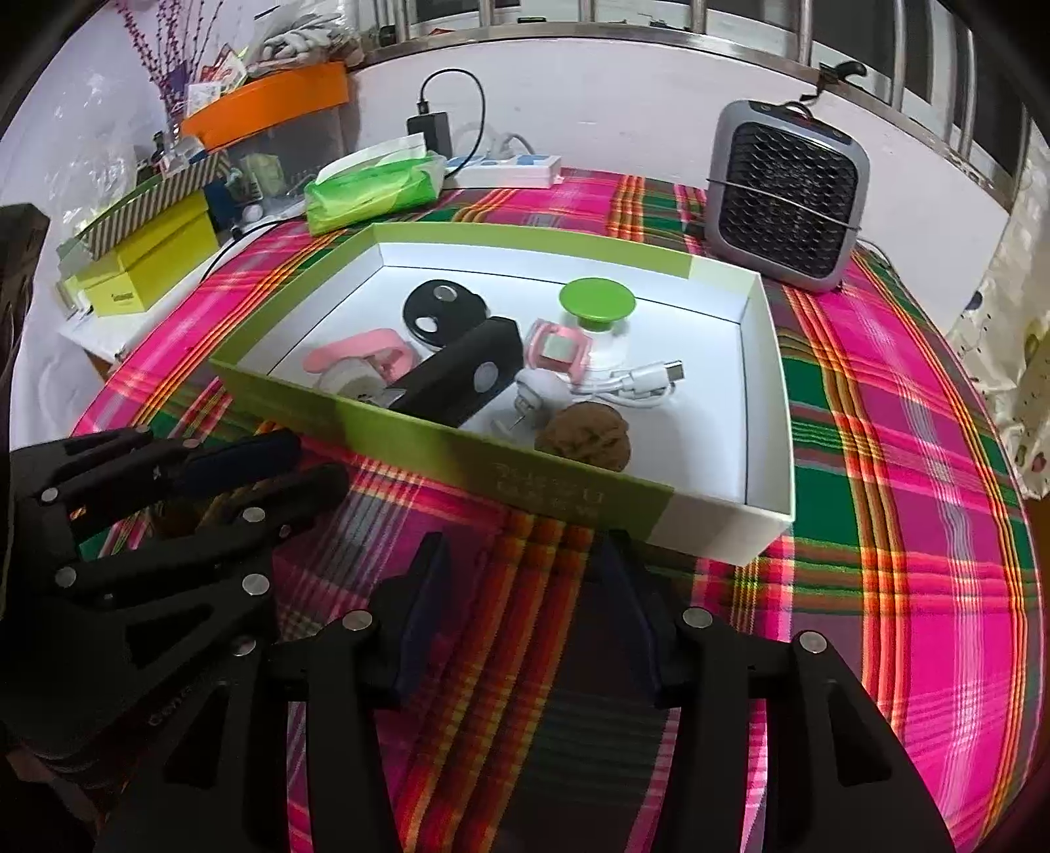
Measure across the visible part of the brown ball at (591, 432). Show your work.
Real span ≈ 2.6 cm
Opposite edges: (550, 421), (629, 443)
Apparent span = √((629 - 550)² + (443 - 421)²) = 82 px
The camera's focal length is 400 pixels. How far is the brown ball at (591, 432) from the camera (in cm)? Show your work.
Depth = focal length · real span / apparent span = 400 · 2.6 / 82 = 12.7 cm
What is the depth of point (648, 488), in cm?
10.1
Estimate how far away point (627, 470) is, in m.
0.144
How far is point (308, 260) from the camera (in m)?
0.287
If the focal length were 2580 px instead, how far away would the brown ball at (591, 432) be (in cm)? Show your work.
Depth = focal length · real span / apparent span = 2580 · 2.6 / 82 = 81.8 cm
